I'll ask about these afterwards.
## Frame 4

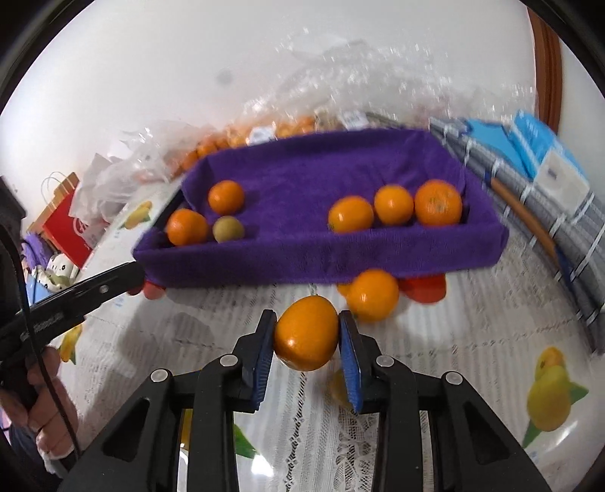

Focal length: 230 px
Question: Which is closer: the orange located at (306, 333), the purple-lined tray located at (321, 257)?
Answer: The orange.

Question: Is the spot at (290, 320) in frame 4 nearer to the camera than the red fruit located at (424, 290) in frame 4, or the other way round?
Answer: The spot at (290, 320) in frame 4.

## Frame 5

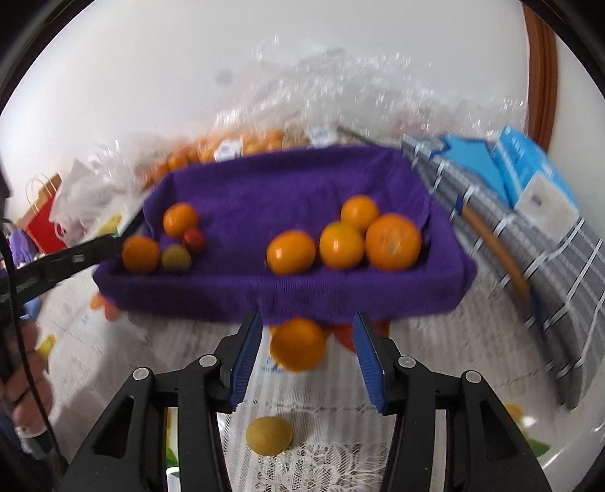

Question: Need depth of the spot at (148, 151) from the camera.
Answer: About 301 millimetres.

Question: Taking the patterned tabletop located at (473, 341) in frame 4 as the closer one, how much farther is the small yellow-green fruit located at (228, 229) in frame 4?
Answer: About 81 millimetres.

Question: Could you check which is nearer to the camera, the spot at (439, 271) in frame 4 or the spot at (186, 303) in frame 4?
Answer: The spot at (439, 271) in frame 4.

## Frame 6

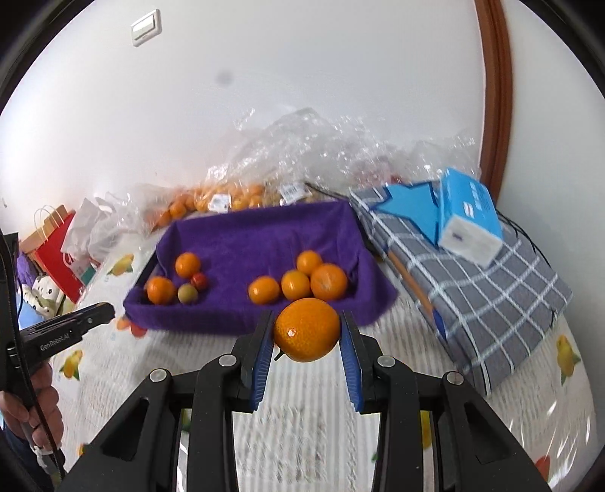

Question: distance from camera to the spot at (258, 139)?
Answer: About 446 millimetres.

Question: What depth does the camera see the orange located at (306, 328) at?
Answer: About 99 millimetres.

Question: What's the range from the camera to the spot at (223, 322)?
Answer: About 235 millimetres.

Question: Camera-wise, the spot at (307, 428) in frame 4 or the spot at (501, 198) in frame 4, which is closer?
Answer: The spot at (307, 428) in frame 4.

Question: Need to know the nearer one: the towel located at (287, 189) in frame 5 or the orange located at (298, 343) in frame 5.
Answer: The orange.

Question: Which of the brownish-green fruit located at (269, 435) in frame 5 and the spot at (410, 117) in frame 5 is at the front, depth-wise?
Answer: The brownish-green fruit located at (269, 435) in frame 5.

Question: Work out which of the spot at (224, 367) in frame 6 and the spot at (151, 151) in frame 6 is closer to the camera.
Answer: The spot at (224, 367) in frame 6.

